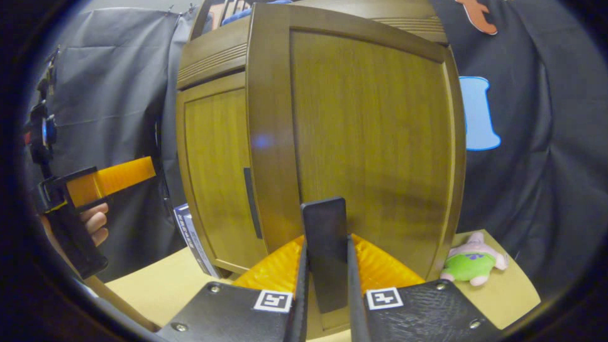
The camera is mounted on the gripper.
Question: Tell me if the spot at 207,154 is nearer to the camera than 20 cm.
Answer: No.

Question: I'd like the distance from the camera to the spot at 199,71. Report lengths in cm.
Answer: 25.0 cm.

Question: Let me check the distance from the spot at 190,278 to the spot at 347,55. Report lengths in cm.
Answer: 61.6 cm.

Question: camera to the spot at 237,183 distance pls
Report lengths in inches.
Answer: 11.1 in.

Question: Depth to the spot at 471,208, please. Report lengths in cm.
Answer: 42.5 cm.

